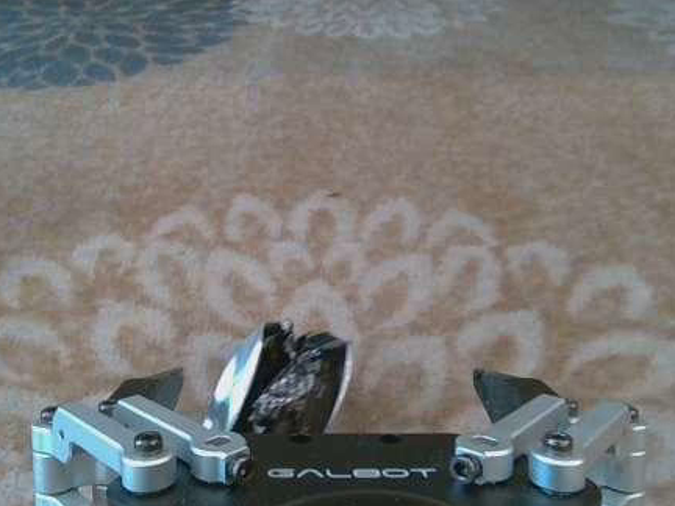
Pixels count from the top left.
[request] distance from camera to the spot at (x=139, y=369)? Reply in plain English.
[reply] Looks like 280 millimeters.
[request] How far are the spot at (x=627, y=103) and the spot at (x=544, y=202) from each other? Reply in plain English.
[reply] ~181 millimeters
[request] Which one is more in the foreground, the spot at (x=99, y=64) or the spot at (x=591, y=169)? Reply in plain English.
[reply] The spot at (x=591, y=169), I think.
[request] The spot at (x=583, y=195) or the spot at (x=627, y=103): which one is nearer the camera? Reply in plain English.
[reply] That would be the spot at (x=583, y=195).
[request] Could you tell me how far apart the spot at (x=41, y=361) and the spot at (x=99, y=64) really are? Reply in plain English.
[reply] Around 375 millimeters, point to point.
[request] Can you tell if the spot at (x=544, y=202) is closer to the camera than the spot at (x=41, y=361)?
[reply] no
